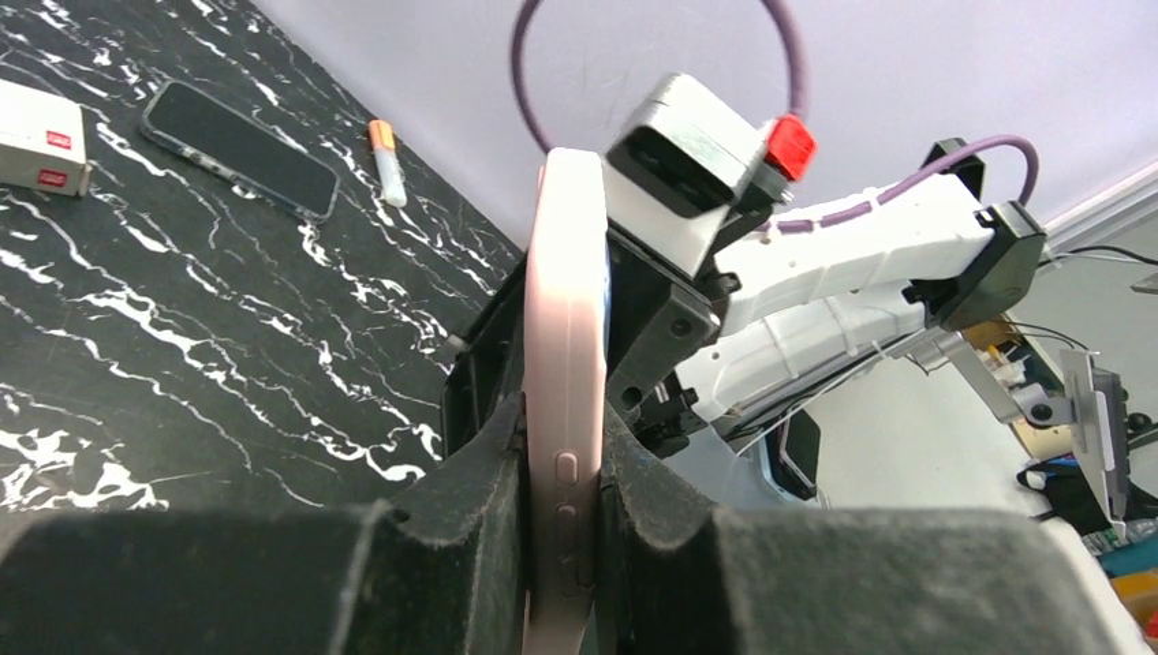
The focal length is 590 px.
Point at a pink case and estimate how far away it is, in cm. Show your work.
Position in the image: (564, 307)
Endpoints: (526, 401), (602, 402)
Apparent size = √((602 − 526)² + (402 − 401)²) = 76 px
Physical size ≈ 1.1 cm
Distance = focal length × physical size ÷ apparent size = 590 × 1.1 ÷ 76 = 8.5 cm
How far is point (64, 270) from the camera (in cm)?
35.1
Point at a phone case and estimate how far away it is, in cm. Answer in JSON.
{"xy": [154, 135], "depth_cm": 44.2}
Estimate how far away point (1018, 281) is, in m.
0.405
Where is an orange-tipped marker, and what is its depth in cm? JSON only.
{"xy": [380, 128], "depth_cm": 64.3}
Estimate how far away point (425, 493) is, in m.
0.083
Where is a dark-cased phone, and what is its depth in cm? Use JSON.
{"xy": [190, 123], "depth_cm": 46.8}
